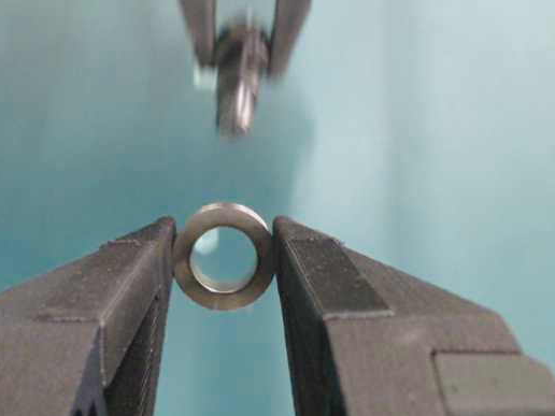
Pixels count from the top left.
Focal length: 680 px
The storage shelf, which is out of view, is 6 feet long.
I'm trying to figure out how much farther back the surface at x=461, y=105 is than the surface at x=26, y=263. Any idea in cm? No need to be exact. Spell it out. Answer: five centimetres
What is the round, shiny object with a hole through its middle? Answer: A thick metal ring, like a washer
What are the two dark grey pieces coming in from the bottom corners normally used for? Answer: They are gripper fingers, used for grasping and holding objects.
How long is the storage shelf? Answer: 6 feet
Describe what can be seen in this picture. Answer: Two dark grey gripper fingers come in from the bottom corners and hold a shiny metal ring between their tips. Behind them is a blurry, pale blue-green background. A blurred, shiny metallic shape is visible near the top.
